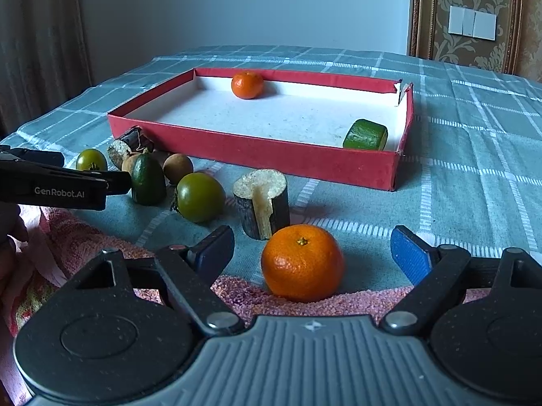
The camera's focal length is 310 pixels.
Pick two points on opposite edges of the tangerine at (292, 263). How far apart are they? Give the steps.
Actual size ≈ 4.2 cm
Edges: (261, 263), (344, 263)
Apparent size = 344 − 261 = 83 px
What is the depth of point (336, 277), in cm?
14.4
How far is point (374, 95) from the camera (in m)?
0.385
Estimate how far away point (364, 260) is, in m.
0.175
